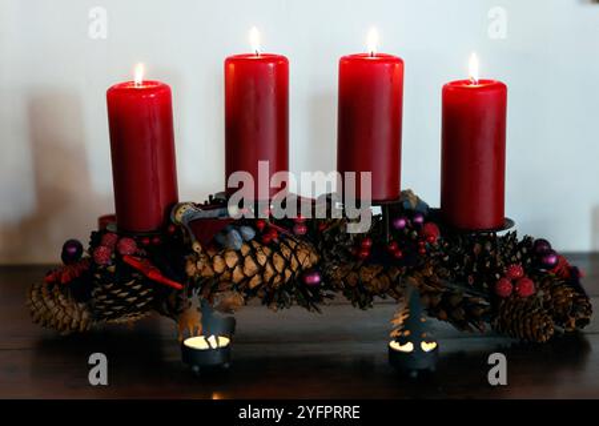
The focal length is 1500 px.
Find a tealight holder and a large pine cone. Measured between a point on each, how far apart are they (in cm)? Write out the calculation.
Tealight holder: pixel (413, 341), depth ≈ 131.8 cm
Large pine cone: pixel (254, 264), depth ≈ 133.8 cm
Gap across the image ≈ 15.5 cm
Depth gap = 133.8 − 131.8 = 2.0 cm
Straight-line distance = √(gap across the image² + depth gap²) = √(15.5² + 2.0²) = 15.6 cm
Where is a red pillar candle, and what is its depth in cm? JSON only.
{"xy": [473, 152], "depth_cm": 135.2}
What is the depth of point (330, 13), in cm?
164.7
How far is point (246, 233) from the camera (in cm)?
134.5
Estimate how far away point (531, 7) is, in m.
1.656
